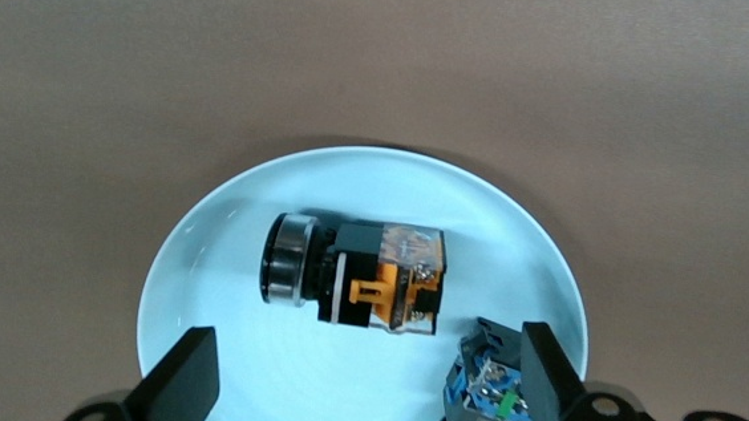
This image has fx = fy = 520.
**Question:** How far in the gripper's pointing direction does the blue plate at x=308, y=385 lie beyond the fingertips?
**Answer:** ~0.062 metres

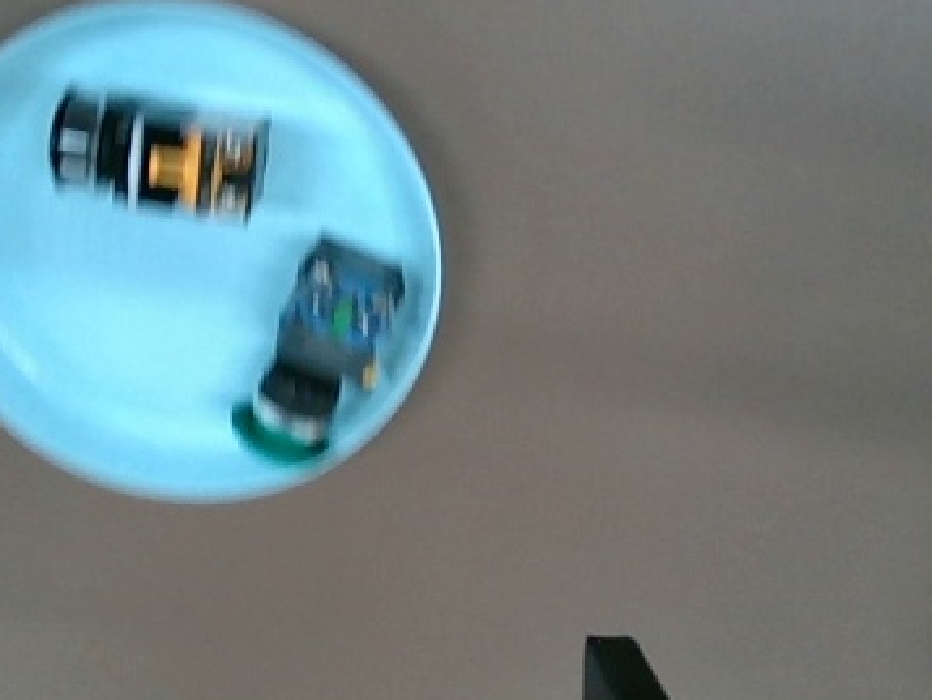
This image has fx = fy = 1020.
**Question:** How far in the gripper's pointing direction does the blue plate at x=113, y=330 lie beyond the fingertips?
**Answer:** ~0.219 metres

